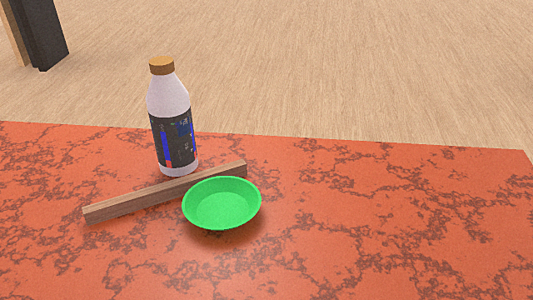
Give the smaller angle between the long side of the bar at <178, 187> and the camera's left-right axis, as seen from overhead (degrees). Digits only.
26

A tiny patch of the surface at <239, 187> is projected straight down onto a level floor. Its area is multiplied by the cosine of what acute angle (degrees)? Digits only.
48

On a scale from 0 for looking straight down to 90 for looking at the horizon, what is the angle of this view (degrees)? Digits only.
55

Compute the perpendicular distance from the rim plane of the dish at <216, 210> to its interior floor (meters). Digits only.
0.015

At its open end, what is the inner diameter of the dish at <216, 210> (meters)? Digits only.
0.090

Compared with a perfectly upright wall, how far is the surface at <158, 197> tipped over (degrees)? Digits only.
0

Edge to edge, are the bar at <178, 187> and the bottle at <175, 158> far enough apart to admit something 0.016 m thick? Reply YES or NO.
YES

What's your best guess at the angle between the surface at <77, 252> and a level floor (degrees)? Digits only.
0

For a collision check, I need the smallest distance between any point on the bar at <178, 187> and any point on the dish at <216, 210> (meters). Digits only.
0.004

